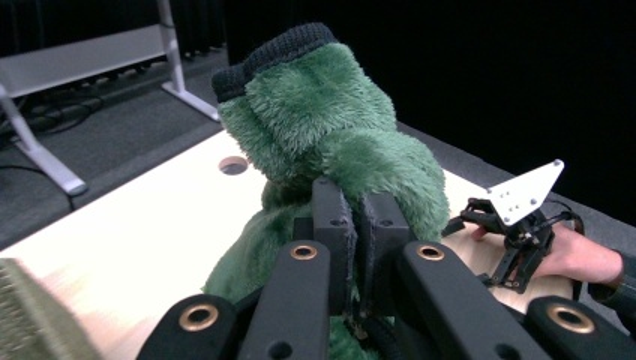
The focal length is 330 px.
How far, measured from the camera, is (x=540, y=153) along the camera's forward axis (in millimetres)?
809

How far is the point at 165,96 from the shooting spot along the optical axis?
184.6 centimetres

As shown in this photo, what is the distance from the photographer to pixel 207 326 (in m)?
0.054

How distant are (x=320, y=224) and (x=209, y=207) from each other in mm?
426

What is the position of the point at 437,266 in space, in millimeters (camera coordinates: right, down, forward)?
(25, 18, 68)

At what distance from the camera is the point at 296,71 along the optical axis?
13.9cm

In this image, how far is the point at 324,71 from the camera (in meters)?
0.141

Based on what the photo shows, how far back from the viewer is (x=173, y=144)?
1.558m

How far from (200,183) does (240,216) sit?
0.306ft

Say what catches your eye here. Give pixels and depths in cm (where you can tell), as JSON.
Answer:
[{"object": "dark knitted cuff", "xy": [273, 51], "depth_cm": 13.9}, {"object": "green garment", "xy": [330, 143]}]

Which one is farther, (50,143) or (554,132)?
(50,143)

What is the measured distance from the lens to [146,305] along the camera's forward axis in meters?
0.363

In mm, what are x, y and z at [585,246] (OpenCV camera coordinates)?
(326, 81, 394)

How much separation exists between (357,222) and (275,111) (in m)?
0.059

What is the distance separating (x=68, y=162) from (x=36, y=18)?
2.000 ft

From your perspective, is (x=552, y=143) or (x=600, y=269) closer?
(x=600, y=269)

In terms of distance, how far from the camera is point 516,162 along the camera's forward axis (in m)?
0.858

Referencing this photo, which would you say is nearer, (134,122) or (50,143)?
(50,143)
